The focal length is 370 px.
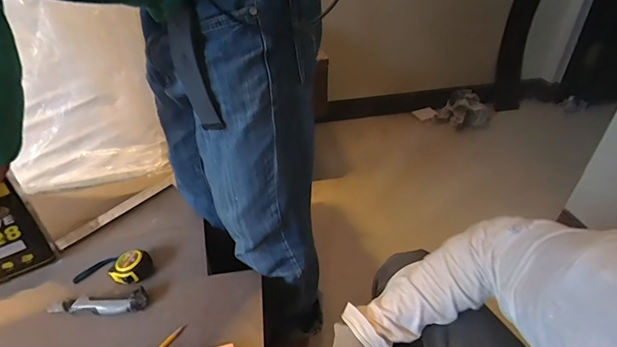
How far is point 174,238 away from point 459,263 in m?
0.583

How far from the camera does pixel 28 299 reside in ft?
2.326

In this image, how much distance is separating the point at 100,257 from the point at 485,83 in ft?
4.745

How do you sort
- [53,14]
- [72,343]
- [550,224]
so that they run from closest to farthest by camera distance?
1. [550,224]
2. [72,343]
3. [53,14]

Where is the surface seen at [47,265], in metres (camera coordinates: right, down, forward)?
(-0.532, 0.188, 0.758)

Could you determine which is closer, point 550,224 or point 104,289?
point 550,224

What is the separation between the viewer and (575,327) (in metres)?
0.253

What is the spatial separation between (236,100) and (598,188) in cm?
88.4

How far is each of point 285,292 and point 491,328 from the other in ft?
1.537

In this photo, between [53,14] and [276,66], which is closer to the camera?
[276,66]

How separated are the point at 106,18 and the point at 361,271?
0.967m

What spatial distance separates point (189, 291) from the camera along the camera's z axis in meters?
0.687

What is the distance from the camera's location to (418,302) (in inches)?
18.33

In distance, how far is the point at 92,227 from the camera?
84.7 centimetres

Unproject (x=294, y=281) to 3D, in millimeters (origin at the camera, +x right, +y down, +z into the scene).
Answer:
(-27, 209, 719)

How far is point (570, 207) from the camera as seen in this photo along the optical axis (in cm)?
96.2

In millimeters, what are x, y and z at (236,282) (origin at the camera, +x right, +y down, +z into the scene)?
(-134, 203, 695)

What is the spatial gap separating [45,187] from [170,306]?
0.546 metres

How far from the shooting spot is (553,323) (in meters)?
0.288

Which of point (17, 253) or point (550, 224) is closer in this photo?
point (550, 224)

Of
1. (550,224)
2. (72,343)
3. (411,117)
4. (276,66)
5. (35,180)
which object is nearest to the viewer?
(550,224)

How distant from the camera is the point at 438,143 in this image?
5.313 ft

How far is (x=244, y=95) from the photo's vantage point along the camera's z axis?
529mm
